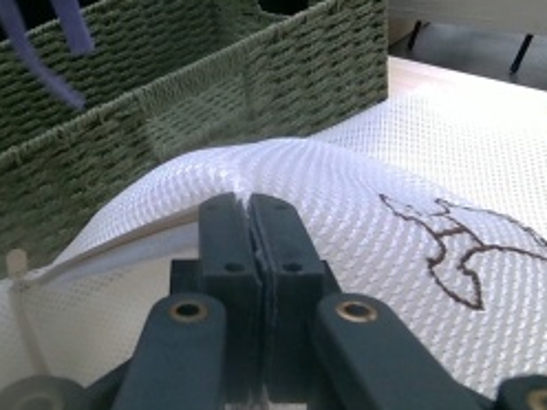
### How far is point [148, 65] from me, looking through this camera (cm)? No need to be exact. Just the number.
56

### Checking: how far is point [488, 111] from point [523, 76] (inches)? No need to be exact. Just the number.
58

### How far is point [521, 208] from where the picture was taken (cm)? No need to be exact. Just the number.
32

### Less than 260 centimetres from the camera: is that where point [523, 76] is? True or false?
True.

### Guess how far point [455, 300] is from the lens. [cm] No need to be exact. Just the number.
18

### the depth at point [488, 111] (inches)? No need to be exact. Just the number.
16

